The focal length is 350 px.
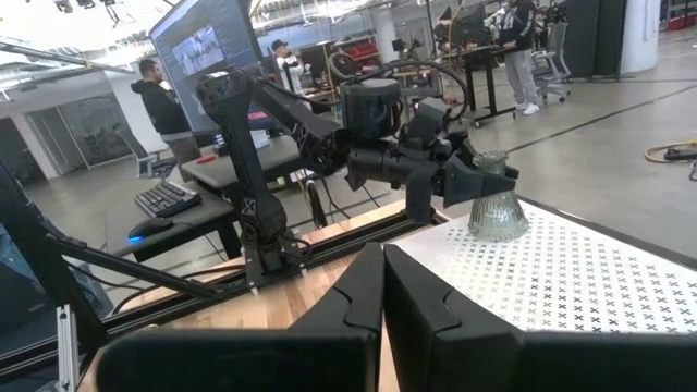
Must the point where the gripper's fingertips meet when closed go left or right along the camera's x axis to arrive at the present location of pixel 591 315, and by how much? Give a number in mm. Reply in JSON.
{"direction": "right", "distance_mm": 184}

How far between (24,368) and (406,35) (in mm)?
5411

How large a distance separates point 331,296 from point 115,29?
599.1cm

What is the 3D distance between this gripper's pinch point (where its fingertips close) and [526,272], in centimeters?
29.9

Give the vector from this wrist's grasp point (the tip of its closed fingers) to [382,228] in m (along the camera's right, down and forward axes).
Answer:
(0.065, 0.057, 0.708)

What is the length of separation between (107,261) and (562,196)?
273.6 centimetres

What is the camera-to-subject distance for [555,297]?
0.31 m

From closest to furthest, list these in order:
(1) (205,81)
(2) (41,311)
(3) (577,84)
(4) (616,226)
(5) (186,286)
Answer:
1. (1) (205,81)
2. (5) (186,286)
3. (2) (41,311)
4. (4) (616,226)
5. (3) (577,84)

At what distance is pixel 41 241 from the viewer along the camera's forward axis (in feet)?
1.92

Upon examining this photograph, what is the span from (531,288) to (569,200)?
2519 millimetres

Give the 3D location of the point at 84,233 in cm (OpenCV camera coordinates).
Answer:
(-243.5, 34.3, 323.2)

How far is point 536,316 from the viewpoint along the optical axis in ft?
0.97

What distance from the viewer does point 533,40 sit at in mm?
4353

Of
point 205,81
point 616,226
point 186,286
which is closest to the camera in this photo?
point 205,81

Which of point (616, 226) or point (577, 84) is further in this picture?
point (577, 84)

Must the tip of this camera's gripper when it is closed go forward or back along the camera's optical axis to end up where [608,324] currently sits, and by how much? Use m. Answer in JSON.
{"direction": "forward", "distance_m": 0.163}

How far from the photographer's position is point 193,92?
4.163 ft

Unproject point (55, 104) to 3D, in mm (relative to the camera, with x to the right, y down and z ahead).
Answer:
(-3984, -1251, 4778)

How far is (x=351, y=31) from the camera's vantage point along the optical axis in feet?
16.75

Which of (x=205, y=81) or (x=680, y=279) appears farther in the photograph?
(x=205, y=81)

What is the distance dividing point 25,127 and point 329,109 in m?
6.10

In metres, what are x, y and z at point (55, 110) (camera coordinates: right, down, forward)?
(-4.009, -1.169, 4.807)

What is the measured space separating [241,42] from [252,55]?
54 millimetres

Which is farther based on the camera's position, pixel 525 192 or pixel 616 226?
pixel 525 192

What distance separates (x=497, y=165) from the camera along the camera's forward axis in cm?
39.8

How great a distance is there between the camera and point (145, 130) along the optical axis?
5.07 metres

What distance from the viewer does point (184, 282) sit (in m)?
0.70
